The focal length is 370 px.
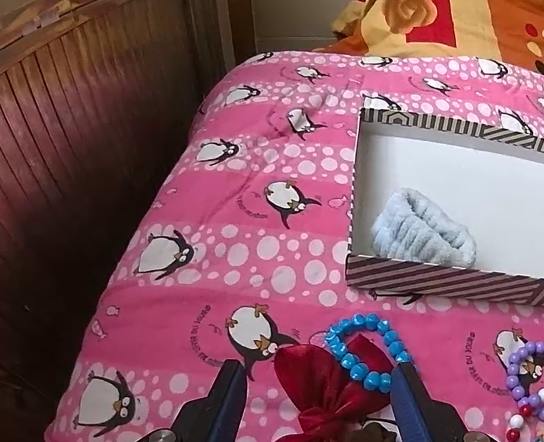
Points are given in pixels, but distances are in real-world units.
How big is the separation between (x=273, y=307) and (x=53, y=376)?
0.290m

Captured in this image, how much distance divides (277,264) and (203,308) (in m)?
0.066

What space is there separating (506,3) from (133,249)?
0.762 metres

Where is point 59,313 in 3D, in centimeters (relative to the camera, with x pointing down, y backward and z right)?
(9.4, -36.4, -25.1)

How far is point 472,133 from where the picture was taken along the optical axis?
36.9 cm

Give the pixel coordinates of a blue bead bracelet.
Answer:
(366,351)

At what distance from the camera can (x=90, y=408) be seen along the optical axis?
0.205 m

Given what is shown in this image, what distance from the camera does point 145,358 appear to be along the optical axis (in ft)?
0.761

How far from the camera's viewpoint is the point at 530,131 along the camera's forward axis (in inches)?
15.97

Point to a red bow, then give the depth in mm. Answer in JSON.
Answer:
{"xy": [322, 431], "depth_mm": 171}

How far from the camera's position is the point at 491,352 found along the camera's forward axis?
8.12 inches

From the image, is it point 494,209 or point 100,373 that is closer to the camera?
point 100,373

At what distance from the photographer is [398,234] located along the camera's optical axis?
9.44 inches

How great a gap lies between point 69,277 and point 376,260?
0.350 meters

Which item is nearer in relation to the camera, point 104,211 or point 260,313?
point 260,313

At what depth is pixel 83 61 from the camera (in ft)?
1.224

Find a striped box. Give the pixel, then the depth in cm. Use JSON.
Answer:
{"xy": [499, 293], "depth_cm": 22.4}

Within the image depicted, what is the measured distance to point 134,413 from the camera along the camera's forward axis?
20.1cm

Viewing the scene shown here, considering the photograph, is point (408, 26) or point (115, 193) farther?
point (408, 26)

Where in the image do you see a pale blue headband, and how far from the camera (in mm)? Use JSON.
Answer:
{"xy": [422, 232], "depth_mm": 230}

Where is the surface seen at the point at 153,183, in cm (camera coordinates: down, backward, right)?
(-6.7, -58.5, -19.7)
